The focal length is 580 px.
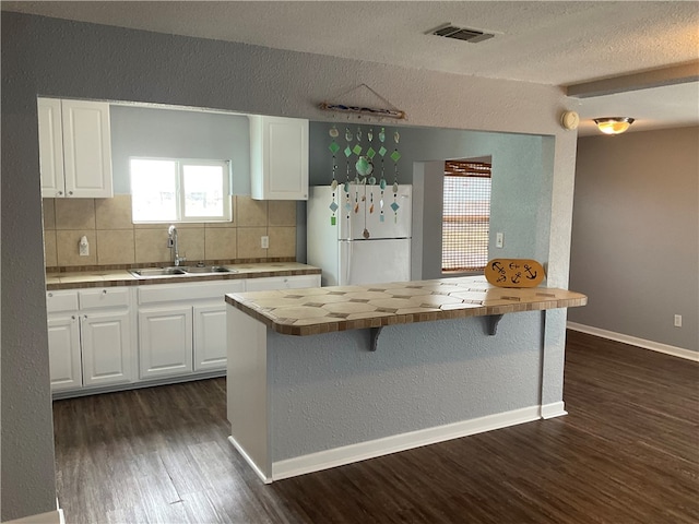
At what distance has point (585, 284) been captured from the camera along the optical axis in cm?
633

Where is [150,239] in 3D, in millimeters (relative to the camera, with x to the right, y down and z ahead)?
(-1674, -188, 4844)

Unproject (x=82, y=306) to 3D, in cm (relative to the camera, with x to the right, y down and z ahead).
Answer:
(-189, 31, 409)

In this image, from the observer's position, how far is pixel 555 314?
392cm

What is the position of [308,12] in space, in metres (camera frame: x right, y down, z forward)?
(-0.16, -0.96, 2.21)

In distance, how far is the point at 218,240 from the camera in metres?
5.16

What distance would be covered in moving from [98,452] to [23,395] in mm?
1052

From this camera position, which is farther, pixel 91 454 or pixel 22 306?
pixel 91 454

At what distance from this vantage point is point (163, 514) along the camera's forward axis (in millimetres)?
2666

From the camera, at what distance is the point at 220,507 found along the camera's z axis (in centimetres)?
273

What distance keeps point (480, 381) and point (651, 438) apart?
1.11 metres

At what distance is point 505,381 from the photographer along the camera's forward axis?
12.4 feet

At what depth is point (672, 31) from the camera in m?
2.47

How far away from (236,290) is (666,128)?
14.0 feet

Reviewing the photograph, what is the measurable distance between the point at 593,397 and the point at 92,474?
3.44 metres

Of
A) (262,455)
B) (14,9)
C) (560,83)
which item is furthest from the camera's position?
(560,83)

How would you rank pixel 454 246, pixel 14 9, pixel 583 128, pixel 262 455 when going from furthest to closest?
pixel 454 246 > pixel 583 128 > pixel 262 455 > pixel 14 9

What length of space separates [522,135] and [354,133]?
6.88ft

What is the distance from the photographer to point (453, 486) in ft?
9.72

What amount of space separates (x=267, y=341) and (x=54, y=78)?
151 centimetres

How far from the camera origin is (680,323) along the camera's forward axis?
5.47 meters

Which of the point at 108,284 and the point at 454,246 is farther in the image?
the point at 454,246

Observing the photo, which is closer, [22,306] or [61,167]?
[22,306]
